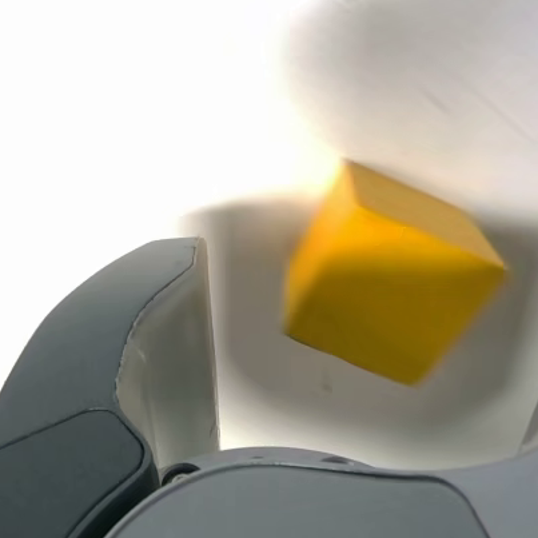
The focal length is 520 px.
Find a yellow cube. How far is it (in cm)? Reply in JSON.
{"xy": [393, 271], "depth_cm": 12.6}
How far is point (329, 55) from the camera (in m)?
0.14
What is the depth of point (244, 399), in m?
0.20
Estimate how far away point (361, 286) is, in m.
0.13
